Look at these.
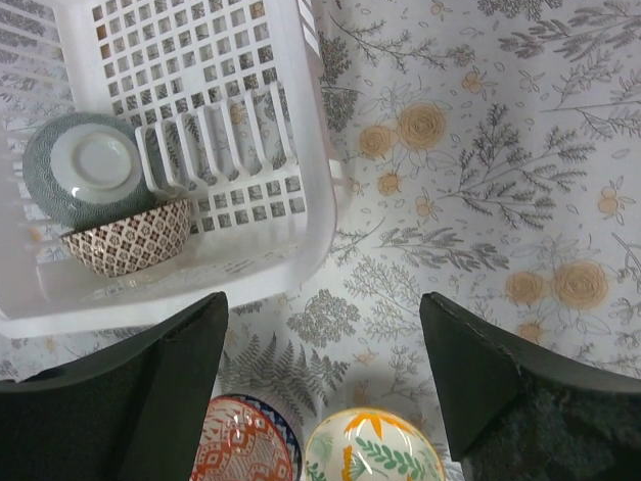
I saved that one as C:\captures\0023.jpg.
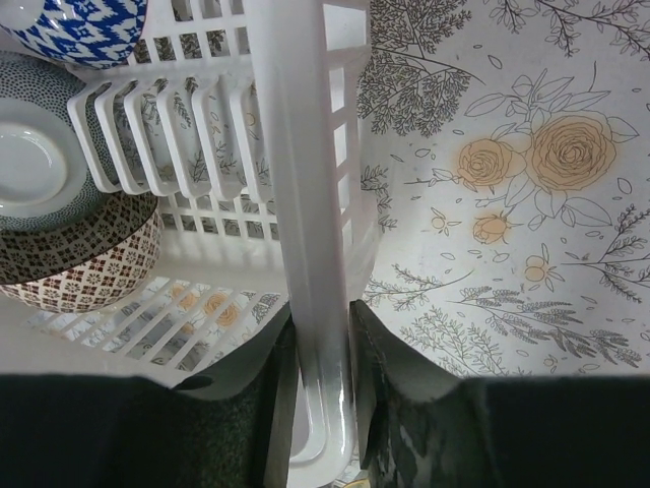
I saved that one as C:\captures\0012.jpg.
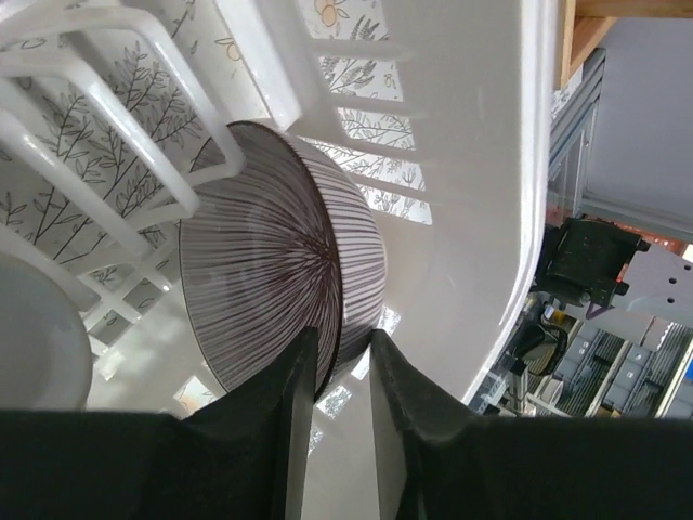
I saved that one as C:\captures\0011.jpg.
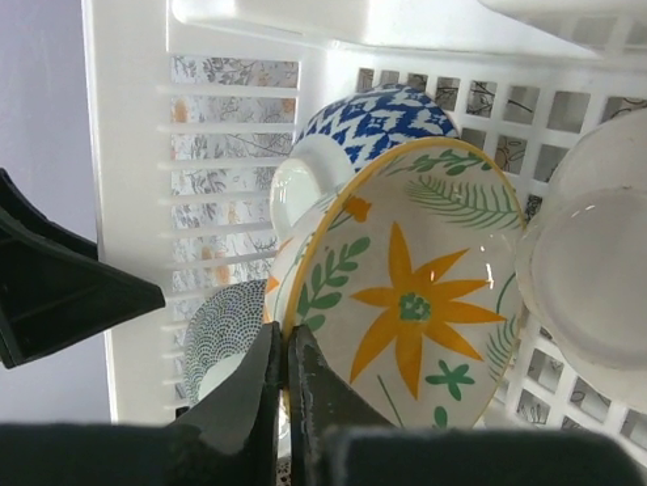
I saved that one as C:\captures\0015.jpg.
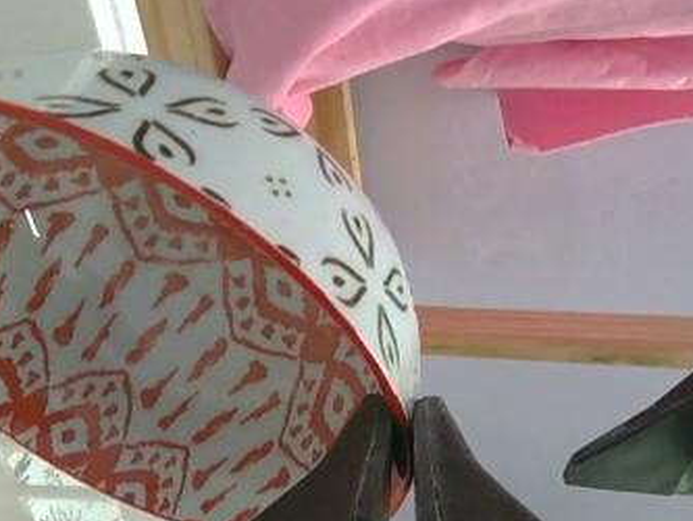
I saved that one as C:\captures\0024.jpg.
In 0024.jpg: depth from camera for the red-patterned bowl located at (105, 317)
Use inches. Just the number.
7.6
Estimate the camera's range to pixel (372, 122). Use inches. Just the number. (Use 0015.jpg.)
9.3
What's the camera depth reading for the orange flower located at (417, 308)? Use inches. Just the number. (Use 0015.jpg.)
8.1
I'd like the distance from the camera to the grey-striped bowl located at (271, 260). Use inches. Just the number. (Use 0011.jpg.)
7.3
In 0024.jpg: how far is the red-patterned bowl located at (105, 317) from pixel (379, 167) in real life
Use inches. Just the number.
21.8
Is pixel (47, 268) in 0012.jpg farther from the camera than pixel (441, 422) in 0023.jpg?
No
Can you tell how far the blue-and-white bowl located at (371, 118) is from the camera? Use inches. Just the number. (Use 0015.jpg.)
9.3
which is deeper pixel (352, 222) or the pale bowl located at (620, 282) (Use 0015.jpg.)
pixel (352, 222)
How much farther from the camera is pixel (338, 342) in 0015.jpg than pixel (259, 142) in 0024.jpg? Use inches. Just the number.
2.0
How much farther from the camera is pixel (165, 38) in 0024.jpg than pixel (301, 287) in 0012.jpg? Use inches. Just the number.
13.2
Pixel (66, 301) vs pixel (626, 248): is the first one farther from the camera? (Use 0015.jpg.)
Yes
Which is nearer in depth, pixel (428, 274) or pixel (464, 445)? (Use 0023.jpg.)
pixel (464, 445)
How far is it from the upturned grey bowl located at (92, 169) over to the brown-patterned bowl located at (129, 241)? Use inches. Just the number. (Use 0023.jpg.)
3.0
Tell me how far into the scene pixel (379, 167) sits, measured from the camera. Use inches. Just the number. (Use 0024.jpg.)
28.8
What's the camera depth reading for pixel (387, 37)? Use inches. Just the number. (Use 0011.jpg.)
4.7
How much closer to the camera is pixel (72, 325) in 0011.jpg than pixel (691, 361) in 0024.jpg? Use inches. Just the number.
17.3
